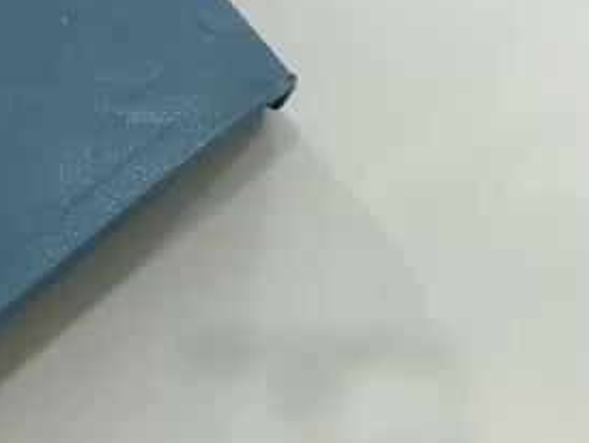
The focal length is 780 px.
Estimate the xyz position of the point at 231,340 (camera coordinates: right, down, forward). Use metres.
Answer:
(-0.020, 0.038, 0.245)

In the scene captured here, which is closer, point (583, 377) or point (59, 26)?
point (59, 26)

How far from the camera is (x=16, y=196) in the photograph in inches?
7.50

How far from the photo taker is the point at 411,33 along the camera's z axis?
0.877 ft

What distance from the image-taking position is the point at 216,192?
0.256 metres

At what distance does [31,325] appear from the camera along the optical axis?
24.8cm

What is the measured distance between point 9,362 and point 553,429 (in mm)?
180

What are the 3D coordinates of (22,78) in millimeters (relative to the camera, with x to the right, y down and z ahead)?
(-69, -38, 192)

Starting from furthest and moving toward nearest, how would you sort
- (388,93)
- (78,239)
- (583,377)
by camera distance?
(388,93) > (583,377) > (78,239)

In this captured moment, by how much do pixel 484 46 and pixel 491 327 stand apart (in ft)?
0.319

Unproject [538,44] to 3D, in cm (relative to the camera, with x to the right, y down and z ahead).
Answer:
(8.7, -6.4, 26.5)

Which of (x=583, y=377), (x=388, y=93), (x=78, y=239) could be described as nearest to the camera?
(x=78, y=239)

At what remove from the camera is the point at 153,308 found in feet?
0.814

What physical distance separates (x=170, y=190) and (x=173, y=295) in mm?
35

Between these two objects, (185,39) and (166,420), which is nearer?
(185,39)

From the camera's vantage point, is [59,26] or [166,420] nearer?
[59,26]

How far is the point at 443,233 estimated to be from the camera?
0.251 metres

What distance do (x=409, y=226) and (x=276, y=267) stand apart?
0.148ft

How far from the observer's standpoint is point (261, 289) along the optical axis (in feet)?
0.815

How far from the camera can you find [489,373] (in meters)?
0.240

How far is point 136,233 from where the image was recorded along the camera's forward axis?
254 mm

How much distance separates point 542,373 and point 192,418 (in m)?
0.113

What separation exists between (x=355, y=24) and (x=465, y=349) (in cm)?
11.6
